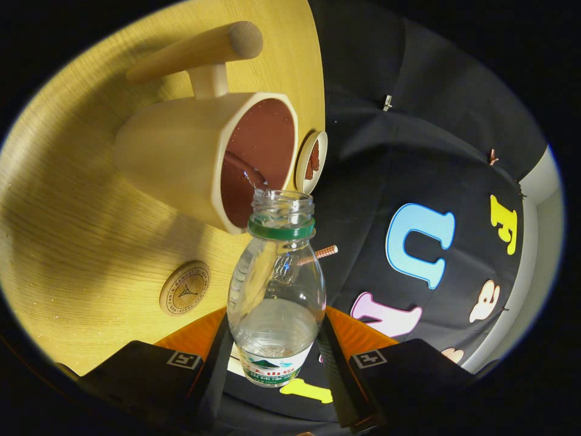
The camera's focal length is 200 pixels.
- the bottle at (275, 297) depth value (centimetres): 8.8
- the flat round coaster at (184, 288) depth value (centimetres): 20.8
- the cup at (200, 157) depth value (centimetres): 6.2
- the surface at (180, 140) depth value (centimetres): 6.4
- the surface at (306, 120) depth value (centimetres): 46.8
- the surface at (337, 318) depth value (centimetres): 10.9
